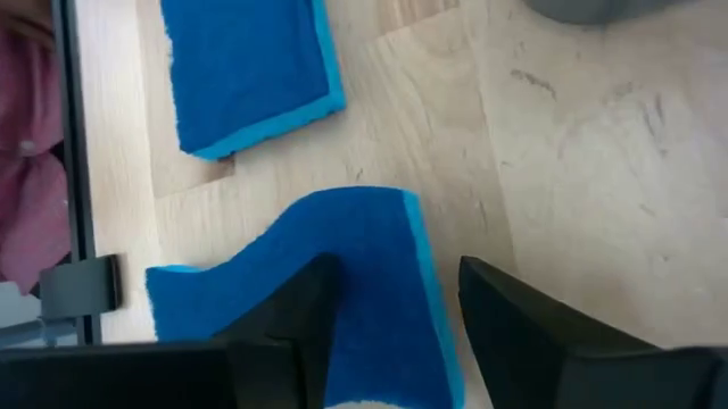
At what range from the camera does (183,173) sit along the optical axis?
0.156 m

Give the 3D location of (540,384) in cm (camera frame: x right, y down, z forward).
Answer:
(3.2, 3.2, 6.6)

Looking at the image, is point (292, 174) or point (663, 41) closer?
point (663, 41)

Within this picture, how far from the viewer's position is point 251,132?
129 mm

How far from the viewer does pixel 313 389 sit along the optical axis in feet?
0.245

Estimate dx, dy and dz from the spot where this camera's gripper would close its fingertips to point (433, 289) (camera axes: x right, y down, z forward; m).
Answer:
(0.008, 0.004, -0.008)

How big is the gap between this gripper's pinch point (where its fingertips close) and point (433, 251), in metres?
0.012

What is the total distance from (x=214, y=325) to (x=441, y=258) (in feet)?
0.260

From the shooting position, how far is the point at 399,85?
11.8 cm

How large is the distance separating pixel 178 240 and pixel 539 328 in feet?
0.470

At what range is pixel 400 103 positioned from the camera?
0.117m

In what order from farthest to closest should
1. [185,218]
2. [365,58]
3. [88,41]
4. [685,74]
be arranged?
1. [88,41]
2. [185,218]
3. [365,58]
4. [685,74]

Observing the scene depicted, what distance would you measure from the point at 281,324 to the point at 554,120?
0.285ft

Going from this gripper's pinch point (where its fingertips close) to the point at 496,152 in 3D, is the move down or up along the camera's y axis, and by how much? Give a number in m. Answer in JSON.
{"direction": "up", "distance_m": 0.034}

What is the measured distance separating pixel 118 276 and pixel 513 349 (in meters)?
0.173

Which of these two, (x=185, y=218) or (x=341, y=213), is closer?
(x=341, y=213)

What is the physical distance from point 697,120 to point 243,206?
13.9 cm

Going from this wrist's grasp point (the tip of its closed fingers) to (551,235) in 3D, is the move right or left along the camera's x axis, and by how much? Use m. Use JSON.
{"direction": "right", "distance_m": 0.040}

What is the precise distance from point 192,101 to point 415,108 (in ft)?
0.275

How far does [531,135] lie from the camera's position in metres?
0.102

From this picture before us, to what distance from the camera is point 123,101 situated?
0.172 meters

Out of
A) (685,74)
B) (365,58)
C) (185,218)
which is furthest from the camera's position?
(185,218)

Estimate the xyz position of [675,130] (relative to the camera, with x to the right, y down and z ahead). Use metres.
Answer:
(0.076, -0.019, 0.089)

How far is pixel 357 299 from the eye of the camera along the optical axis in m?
0.104

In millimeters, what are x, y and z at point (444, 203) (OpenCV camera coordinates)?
(23, -1, 111)

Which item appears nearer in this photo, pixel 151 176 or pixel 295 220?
pixel 295 220

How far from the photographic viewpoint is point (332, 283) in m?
0.095
